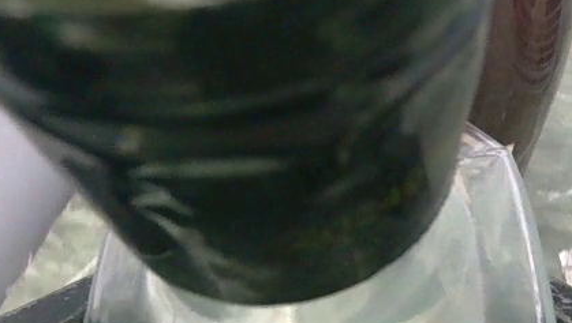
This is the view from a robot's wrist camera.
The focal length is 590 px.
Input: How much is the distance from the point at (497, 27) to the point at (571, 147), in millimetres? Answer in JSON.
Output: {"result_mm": 181}
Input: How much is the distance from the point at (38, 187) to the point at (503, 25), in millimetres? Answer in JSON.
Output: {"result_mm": 287}
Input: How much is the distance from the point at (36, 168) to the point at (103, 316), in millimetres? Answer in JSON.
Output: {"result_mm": 291}
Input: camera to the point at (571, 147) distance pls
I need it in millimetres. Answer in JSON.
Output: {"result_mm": 320}
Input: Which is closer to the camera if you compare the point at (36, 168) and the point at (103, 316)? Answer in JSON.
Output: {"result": "point at (103, 316)"}
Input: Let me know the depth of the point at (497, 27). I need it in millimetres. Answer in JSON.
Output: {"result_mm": 173}
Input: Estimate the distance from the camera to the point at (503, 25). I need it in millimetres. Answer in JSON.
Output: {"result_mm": 173}
